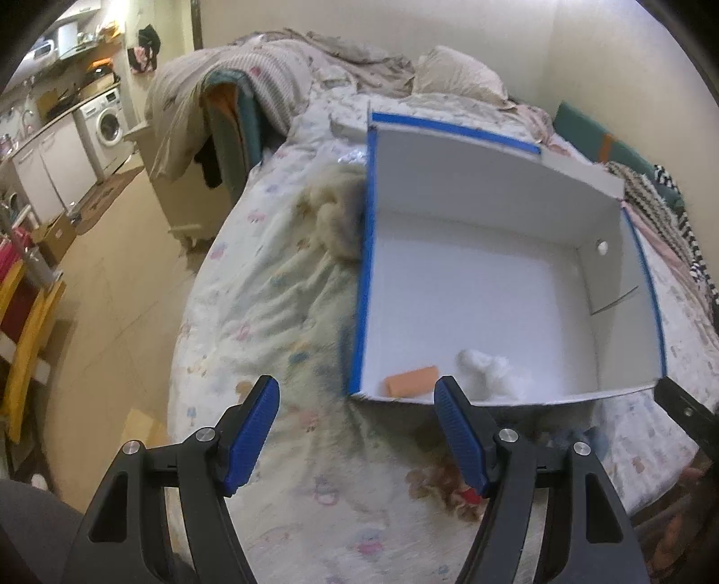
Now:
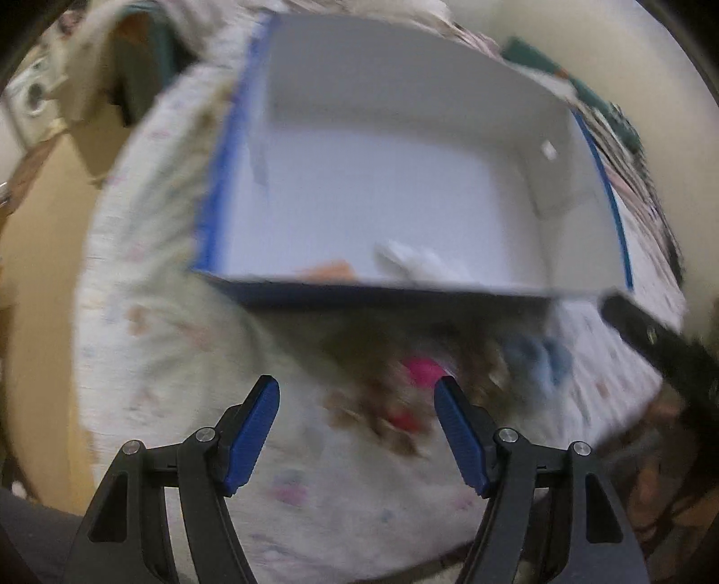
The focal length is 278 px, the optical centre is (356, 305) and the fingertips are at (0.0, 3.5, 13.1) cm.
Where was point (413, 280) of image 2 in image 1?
[487, 385]
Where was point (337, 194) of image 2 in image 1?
[429, 306]
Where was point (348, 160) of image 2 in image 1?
[437, 272]
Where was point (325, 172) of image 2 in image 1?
[418, 284]
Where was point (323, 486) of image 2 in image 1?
[397, 543]
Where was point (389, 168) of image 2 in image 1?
[470, 280]
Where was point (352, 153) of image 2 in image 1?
[440, 265]
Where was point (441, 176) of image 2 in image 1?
[511, 285]
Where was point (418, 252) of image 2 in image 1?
[492, 359]
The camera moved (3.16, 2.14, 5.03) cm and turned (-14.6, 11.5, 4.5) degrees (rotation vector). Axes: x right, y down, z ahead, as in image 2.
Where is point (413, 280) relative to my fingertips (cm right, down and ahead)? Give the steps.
In image 1: (487, 385)
Lens distortion: too large to triangulate
Depth ~ 22.9 cm
Right of the camera ~ 4.8 cm
Down from the camera ~ -2.2 cm
From the fingertips = (right, down, depth) - fingertips = (4.8, -2.2, 22.9) - (0.0, 3.5, 13.1) = (4.8, -5.7, 9.8) cm
Between the fingers? no
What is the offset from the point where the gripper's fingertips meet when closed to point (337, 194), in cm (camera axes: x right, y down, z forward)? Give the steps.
In image 1: (429, 306)
Lens distortion: too large to triangulate
Depth ~ 23.4 cm
Right of the camera ~ -1.7 cm
Down from the camera ~ -9.9 cm
From the fingertips = (right, down, depth) - fingertips = (-1.7, -9.9, 23.4) - (0.0, 3.5, 13.1) = (-1.7, -13.4, 10.3) cm
Between the fingers? no
